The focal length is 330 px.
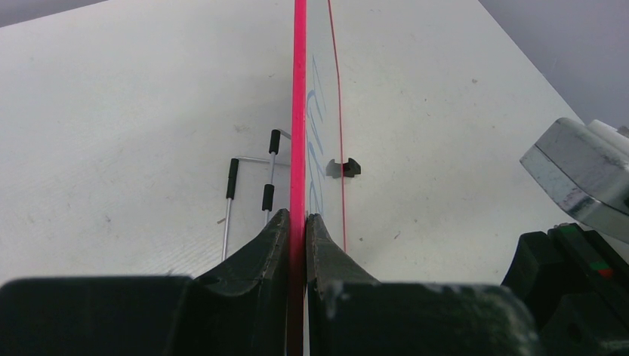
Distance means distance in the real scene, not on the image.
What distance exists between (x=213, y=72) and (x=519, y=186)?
53.5 centimetres

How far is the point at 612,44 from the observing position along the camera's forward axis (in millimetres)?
615

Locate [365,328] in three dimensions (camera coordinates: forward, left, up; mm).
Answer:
(31, -5, -14)

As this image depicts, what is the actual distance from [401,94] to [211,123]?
0.317m

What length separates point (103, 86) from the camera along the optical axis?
0.415 metres

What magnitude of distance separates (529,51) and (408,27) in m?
0.313

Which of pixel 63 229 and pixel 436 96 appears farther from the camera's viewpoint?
pixel 436 96

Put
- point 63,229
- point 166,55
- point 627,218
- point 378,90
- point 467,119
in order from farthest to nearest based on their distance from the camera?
point 467,119 → point 378,90 → point 166,55 → point 63,229 → point 627,218

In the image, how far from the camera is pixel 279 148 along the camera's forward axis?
17.98 inches

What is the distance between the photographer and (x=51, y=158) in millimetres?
371

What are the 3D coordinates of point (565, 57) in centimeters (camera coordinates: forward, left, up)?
(67.9, -52.1, 25.0)

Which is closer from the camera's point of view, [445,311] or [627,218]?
[445,311]

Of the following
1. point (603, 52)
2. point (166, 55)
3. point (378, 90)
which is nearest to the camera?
point (166, 55)

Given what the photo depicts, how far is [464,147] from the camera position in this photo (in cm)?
55.8

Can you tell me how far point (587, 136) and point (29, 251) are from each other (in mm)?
461

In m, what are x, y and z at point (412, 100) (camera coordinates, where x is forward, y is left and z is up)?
(0.559, -0.167, 0.132)

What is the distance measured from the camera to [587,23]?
0.628m

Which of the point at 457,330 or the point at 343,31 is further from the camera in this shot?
the point at 343,31

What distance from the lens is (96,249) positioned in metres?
0.352

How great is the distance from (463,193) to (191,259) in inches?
16.35

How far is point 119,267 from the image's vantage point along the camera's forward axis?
0.353m

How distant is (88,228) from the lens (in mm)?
357

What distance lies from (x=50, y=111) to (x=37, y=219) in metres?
0.134
